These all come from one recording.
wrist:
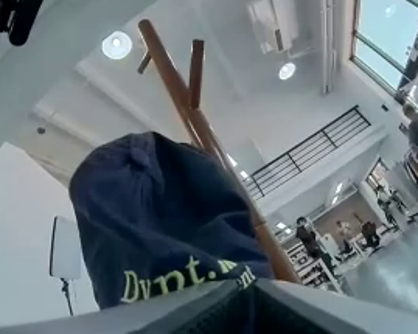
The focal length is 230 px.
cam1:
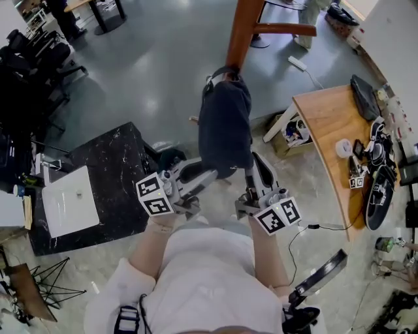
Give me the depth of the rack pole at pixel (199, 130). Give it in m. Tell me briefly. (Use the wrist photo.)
Depth: 0.34 m.
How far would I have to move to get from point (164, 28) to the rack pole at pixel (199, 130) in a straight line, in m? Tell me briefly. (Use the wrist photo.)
Just about 5.03 m.
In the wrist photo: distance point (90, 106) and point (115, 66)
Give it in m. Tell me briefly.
The distance is about 1.32 m.
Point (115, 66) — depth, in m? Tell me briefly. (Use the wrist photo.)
Approximately 4.97 m.
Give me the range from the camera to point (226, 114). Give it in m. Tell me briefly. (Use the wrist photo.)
Approximately 6.71 m.
